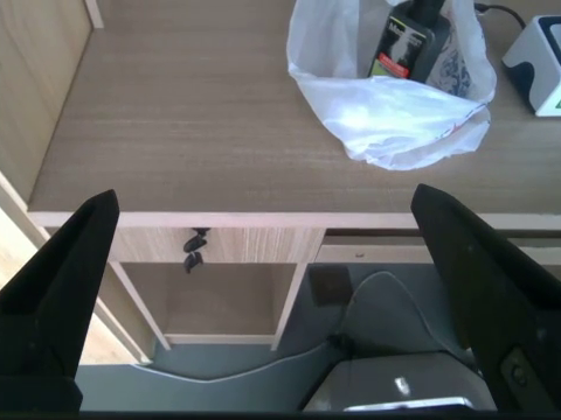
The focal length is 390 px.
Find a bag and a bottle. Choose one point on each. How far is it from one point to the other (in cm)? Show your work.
Bag: pixel (406, 123), depth: about 37.7 cm
Bottle: pixel (416, 29), depth: about 40.1 cm
Gap in the image plane: about 10.6 cm
Depth gap = 40.1 - 37.7 = 2.4 cm
Straight-line distance = sqrt(gap in the image plane^2 + depth gap^2) = sqrt(10.6^2 + 2.4^2) = 10.9 cm
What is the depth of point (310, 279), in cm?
110.0
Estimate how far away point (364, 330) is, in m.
1.013
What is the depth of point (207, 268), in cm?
100.2
